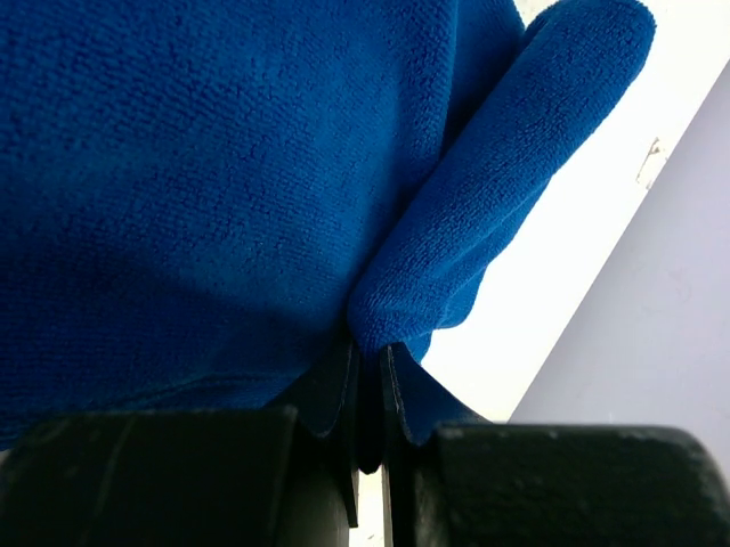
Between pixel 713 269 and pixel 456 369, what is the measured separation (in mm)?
396

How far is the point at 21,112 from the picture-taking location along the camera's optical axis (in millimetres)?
57

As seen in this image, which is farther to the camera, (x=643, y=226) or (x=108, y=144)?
(x=643, y=226)

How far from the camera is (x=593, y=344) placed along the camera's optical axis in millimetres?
532

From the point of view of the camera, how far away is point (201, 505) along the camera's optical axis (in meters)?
0.03

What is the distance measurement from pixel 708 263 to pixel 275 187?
0.58m

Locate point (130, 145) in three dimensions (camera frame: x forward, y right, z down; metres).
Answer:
(0.068, -0.037, -0.021)

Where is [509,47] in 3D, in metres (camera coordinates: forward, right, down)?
(0.135, 0.041, -0.071)

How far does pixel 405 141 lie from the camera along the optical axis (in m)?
0.12

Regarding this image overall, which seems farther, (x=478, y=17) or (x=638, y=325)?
(x=638, y=325)

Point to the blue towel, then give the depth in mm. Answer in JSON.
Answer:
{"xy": [227, 182], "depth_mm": 83}

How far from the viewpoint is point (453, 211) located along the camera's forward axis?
0.12 m

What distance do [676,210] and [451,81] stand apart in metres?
0.54

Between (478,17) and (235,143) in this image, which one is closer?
(235,143)

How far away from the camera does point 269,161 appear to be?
0.287 feet

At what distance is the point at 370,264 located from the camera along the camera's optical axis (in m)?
0.13

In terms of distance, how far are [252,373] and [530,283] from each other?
0.26 m

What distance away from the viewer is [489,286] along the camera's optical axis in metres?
0.27
